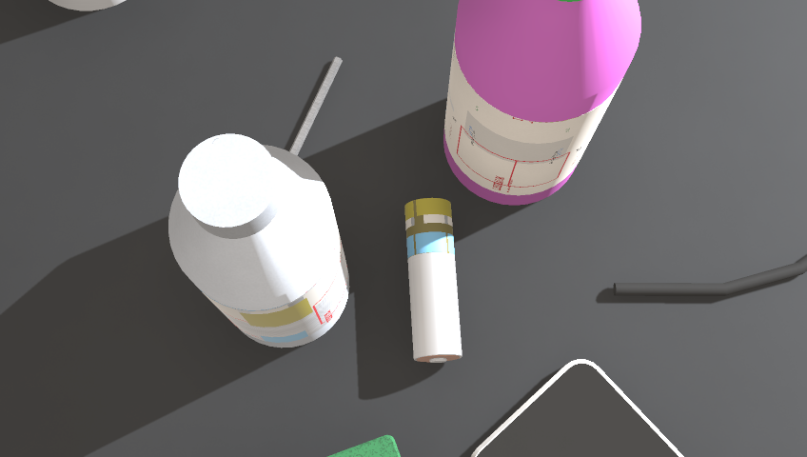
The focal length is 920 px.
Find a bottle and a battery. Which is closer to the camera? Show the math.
Bottle: pixel (260, 239), depth: about 29.4 cm
Battery: pixel (432, 281), depth: about 39.7 cm
Compare the depths: 29.4 < 39.7
Closer: bottle
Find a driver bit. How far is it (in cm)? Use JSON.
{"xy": [316, 106], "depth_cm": 43.8}
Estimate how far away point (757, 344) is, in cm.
41.1
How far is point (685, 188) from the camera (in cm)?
43.1
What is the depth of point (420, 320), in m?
0.395
